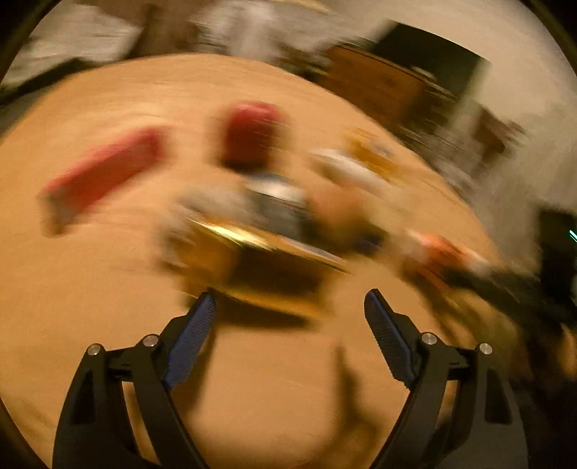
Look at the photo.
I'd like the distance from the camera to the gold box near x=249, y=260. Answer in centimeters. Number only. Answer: 11.1
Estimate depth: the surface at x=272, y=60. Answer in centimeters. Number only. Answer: 134.8
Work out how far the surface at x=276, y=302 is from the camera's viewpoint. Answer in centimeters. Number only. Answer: 11.5
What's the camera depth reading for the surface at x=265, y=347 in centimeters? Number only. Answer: 11.4
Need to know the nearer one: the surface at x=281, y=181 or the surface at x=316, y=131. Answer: surface at x=281, y=181
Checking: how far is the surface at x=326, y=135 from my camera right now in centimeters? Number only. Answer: 35.2
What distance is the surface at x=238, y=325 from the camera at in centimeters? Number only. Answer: 11.8
